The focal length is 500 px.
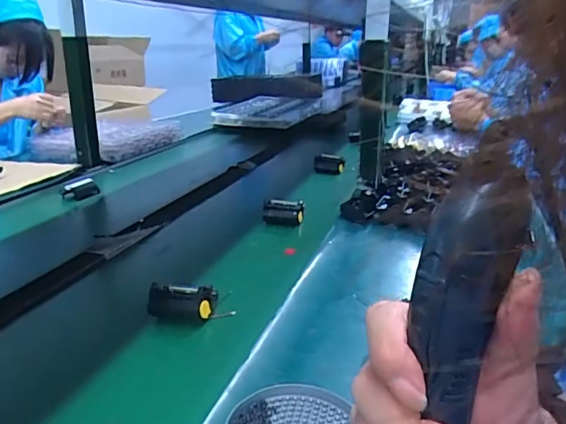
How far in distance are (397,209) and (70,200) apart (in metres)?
0.667

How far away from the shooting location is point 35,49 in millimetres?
1428

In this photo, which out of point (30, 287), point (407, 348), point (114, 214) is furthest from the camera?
point (114, 214)

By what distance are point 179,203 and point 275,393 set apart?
0.619m

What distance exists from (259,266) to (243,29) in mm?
1833

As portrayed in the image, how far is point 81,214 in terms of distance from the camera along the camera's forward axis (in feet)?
3.332

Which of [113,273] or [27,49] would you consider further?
[27,49]

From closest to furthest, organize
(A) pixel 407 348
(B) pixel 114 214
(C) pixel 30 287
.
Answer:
(A) pixel 407 348 < (C) pixel 30 287 < (B) pixel 114 214

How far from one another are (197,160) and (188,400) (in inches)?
38.90

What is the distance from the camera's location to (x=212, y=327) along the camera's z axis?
22.25 inches

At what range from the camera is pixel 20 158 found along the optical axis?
134.8 centimetres

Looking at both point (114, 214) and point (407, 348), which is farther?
point (114, 214)

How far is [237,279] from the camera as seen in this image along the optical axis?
67.3 centimetres

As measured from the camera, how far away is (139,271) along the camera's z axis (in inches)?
29.86

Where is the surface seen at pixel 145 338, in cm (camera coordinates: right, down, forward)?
(-15.3, 14.1, 55.4)

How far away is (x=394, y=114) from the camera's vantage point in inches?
70.34

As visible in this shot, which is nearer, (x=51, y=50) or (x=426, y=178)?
(x=426, y=178)

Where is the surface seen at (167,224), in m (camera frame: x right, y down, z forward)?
(-0.205, 0.023, 0.885)

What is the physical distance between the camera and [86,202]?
1.045 meters

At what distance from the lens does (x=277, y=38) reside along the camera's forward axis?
2.579 metres

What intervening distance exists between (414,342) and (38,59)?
1594 millimetres

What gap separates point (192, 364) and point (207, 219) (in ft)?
1.747

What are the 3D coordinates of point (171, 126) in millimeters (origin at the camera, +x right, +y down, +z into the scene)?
(-355, -271, 1582)
